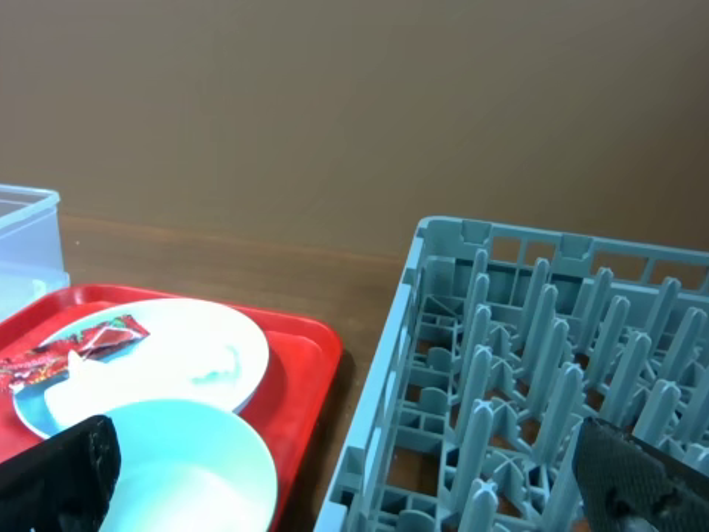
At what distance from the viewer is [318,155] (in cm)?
59.5

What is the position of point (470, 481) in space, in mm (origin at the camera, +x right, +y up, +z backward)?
(64, -119, -266)

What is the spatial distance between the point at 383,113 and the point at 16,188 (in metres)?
0.399

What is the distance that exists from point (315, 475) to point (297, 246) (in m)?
0.379

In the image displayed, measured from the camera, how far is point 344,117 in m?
0.570

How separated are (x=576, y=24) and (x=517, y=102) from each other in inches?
3.58

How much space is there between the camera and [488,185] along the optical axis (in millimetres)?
572

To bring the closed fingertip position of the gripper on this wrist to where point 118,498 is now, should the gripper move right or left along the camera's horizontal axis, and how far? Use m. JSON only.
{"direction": "left", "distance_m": 0.133}

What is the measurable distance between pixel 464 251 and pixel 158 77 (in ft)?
1.422

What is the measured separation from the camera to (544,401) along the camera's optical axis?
1.178 ft

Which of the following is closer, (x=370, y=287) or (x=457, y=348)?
(x=457, y=348)

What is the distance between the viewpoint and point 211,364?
40.4 centimetres

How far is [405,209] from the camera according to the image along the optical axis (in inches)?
23.74

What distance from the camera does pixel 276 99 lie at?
0.576 metres

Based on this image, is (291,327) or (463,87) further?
(463,87)

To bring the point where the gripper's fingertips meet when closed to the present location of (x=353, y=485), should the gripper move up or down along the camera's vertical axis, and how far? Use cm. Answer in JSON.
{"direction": "down", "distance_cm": 6.3}

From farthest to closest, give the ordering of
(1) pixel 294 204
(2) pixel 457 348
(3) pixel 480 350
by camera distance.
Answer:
(1) pixel 294 204, (2) pixel 457 348, (3) pixel 480 350

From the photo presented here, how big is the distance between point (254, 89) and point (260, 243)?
199 mm

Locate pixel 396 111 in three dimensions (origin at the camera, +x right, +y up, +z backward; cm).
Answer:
(4.9, 17.9, -55.6)

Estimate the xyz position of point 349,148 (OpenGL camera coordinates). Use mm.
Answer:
(-6, 143, -584)

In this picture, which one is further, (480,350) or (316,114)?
(316,114)

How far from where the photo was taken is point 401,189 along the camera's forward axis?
59.4cm

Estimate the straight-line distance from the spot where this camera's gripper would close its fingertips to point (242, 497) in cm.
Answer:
20.6

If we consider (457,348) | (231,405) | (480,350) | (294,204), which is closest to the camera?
(480,350)

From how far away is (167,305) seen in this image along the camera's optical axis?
450mm

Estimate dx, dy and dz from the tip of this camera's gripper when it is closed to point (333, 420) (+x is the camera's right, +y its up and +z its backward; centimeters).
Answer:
(-1.5, -8.2, -26.8)

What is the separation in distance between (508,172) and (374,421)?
16.49 inches
